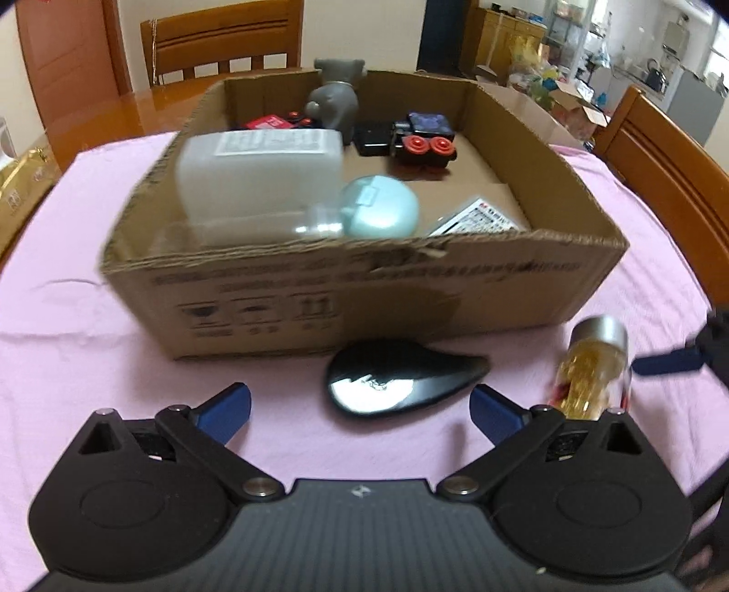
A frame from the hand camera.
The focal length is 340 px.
[INFO] distance from camera to point <335, 27>: 140.9 cm.
[INFO] open cardboard box pixel: <365, 282>
[INFO] white plastic container position in the image: <259, 172>
[INFO] depth reading for point <238, 155>: 14.4 cm.
[INFO] pixel of the grey figurine: <334, 103>
